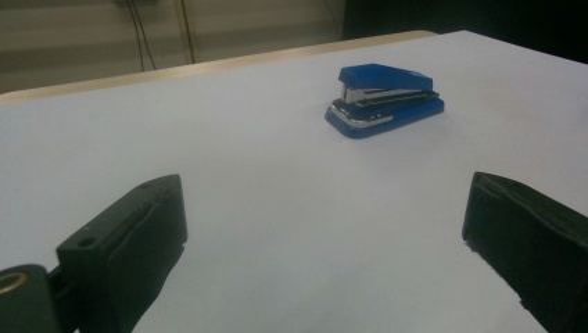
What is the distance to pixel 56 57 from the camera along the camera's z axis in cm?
115.1

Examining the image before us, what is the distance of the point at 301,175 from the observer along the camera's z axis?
24.7cm

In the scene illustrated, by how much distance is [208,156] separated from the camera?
10.45 inches

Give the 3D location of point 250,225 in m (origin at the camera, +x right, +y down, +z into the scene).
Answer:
(-0.030, 0.040, 0.206)

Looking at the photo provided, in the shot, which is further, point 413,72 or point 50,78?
point 50,78

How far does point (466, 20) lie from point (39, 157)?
3.497 feet

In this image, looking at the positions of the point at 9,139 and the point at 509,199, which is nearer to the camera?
the point at 509,199

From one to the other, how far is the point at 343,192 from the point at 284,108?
0.457ft

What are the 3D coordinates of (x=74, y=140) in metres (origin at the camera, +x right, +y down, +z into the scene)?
(-0.205, -0.024, 0.278)

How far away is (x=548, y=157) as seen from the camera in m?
0.275

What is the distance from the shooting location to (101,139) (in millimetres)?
281

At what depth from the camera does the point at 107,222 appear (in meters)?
0.064

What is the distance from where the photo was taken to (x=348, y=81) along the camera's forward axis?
0.276 meters

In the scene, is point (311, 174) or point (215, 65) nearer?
point (311, 174)

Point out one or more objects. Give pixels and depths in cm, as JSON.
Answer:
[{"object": "stapler", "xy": [384, 100], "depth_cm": 30.1}]

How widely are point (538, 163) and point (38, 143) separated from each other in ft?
1.494

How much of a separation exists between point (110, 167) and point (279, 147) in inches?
5.66

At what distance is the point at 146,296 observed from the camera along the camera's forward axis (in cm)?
6.9
